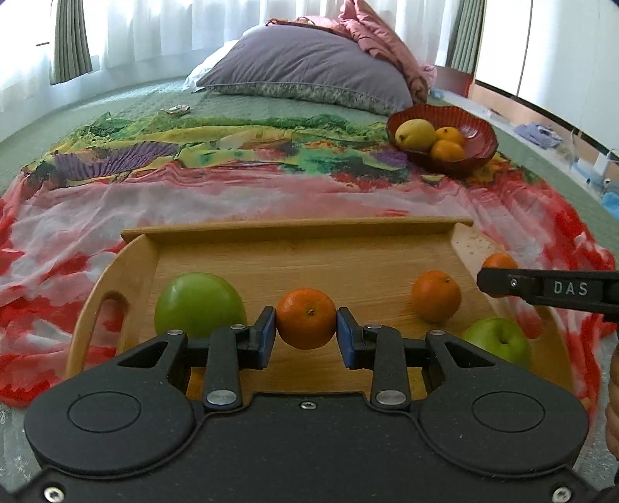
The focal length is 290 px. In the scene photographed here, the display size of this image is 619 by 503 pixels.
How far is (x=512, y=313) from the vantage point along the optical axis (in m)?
0.204

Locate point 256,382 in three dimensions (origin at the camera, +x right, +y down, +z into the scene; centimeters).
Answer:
(-3.2, 8.6, 16.3)

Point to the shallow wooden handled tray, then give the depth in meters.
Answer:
(293, 228), 0.260 meters

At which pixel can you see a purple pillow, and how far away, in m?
(309, 73), 0.712 m

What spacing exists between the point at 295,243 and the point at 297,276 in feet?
0.131

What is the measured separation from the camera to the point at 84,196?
0.972 feet

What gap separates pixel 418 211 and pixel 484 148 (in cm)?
24.2

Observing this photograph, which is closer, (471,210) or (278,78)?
(471,210)

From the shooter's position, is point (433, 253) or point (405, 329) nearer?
point (405, 329)

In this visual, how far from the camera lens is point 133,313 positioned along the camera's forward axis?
0.180 m

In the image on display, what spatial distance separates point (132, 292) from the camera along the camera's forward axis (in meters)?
0.190

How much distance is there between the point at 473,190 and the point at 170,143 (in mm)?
500

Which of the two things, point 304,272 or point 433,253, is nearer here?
point 304,272

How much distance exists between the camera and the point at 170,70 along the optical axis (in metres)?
1.173

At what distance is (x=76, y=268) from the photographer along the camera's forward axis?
0.689 feet

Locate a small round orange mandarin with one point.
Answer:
[305, 317]

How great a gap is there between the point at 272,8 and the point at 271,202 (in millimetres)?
1323

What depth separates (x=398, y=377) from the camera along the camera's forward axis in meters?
0.068

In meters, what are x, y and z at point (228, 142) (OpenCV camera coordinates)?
(-0.131, -0.166, 0.440)

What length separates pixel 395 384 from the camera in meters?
0.065
